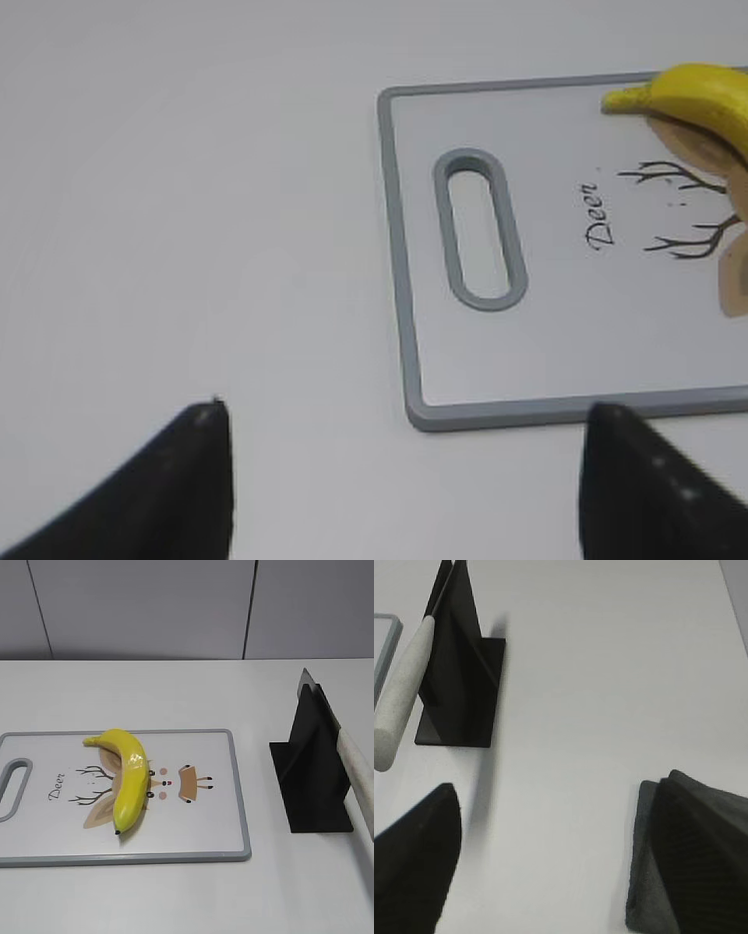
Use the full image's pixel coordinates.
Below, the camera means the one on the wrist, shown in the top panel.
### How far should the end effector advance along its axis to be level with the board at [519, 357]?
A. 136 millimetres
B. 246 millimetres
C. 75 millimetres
B

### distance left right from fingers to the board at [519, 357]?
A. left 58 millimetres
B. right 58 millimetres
B

